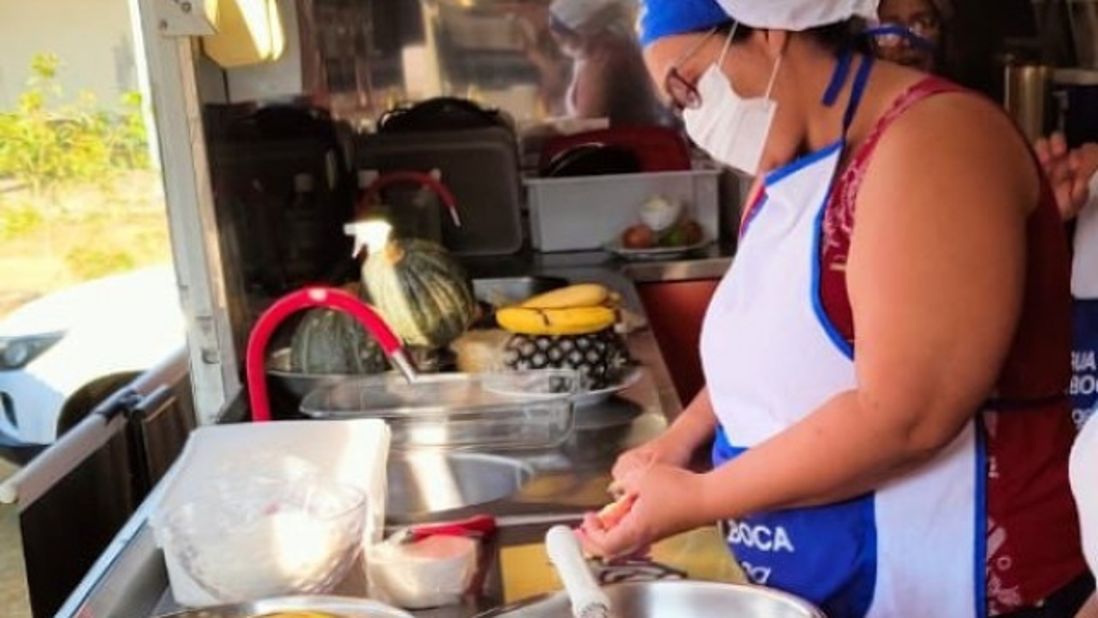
* **the striped squash at pixel [419, 290] measured width:** 0.17 meters
* **the white face mask at pixel [731, 119] depth (from camera):** 1.87 meters
* **the bunch of banana at pixel [563, 311] or the clear plastic container at pixel [458, 407] larger:** The clear plastic container
